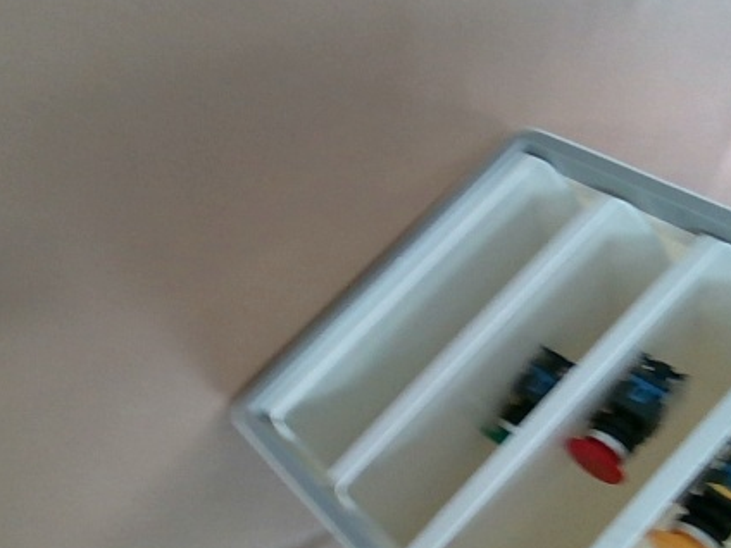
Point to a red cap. <602, 457>
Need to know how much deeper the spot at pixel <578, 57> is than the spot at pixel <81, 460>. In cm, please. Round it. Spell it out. Twelve centimetres.
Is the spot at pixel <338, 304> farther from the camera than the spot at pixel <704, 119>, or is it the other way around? The spot at pixel <704, 119>.
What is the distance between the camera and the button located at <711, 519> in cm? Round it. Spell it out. Thirty-seven centimetres.
